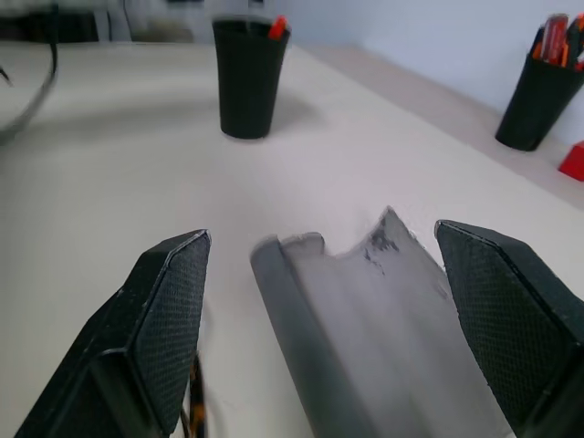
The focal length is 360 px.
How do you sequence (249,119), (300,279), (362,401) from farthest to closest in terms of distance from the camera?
(249,119)
(300,279)
(362,401)

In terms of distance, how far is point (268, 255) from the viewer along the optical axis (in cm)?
24.8

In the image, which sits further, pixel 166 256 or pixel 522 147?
pixel 522 147

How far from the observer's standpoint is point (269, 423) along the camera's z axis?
182mm

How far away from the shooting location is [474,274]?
0.267 feet

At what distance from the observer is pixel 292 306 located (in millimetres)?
220

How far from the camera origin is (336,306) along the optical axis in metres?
0.247

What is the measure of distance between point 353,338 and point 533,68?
0.444 metres

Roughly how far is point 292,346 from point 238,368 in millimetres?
33

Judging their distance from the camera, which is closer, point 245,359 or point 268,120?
point 245,359

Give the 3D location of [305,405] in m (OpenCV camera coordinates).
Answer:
(0.009, 0.099, 0.189)

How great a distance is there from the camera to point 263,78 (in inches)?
14.76

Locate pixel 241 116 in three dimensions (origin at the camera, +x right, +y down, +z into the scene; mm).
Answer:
(-51, -112, 393)

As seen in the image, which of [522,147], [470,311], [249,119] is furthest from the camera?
[522,147]

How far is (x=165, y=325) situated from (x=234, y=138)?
1.234 feet

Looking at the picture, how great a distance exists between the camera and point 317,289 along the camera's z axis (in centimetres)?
25.5

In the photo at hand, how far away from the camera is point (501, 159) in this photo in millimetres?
490

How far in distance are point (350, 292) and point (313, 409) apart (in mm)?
92

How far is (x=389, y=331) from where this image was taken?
0.774 feet

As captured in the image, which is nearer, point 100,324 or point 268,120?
point 100,324

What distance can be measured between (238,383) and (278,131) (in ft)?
1.067

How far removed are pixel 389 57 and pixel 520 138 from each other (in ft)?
1.285

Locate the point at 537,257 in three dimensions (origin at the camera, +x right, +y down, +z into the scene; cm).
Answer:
(5.0, 0.8, 7.1)
